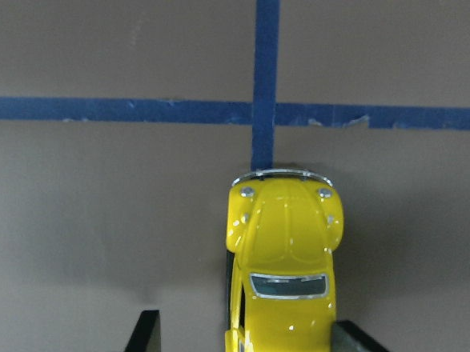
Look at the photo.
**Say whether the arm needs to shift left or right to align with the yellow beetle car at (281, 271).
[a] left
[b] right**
b

